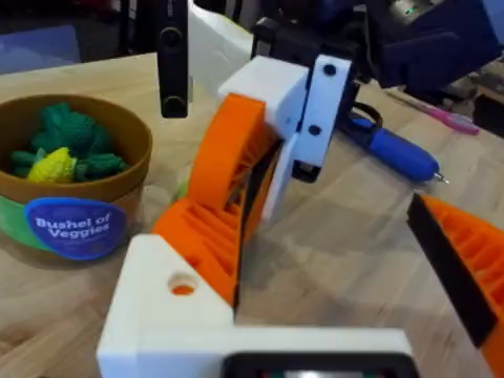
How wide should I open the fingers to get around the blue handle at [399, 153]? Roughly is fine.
~5 cm

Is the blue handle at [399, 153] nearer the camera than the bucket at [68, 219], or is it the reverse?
the bucket

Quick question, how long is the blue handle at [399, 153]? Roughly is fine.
~10 cm

